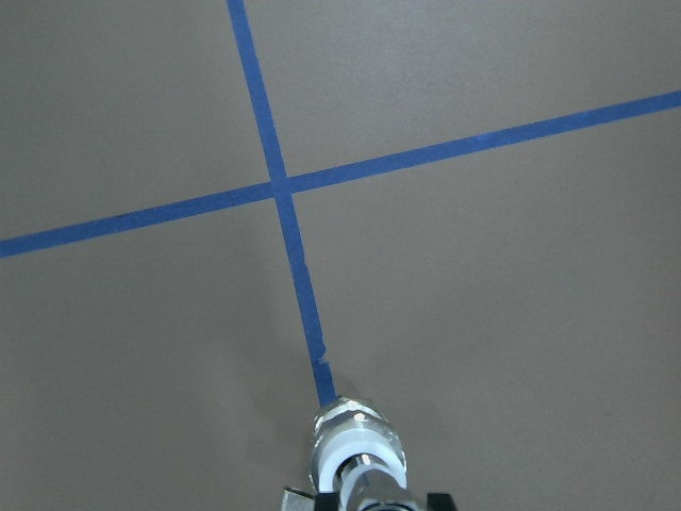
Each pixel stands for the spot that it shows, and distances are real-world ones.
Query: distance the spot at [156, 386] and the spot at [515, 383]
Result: 20.7 centimetres
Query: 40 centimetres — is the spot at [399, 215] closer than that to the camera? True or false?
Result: true
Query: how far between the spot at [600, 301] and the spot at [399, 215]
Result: 13.1 centimetres
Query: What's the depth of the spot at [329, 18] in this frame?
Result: 30.3 centimetres
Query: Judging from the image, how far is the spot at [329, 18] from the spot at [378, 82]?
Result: 5.0 centimetres
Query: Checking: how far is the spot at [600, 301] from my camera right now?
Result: 29.4 centimetres
